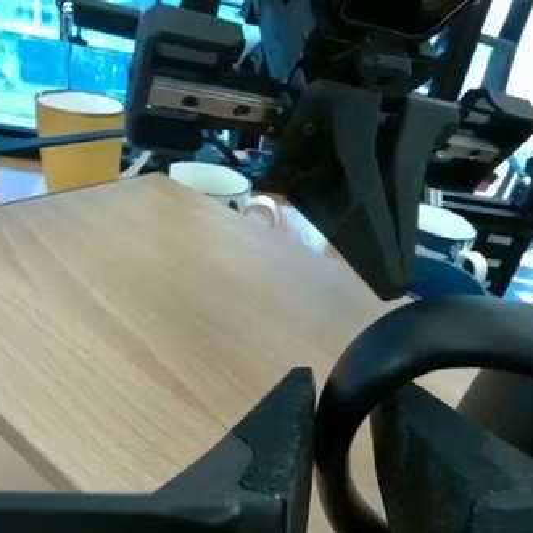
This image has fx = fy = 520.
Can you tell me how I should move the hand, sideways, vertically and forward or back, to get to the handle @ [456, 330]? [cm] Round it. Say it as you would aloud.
right: two centimetres; up: two centimetres; back: one centimetre
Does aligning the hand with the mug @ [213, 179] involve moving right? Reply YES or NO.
NO
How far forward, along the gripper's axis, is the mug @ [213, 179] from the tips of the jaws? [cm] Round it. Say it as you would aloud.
forty centimetres
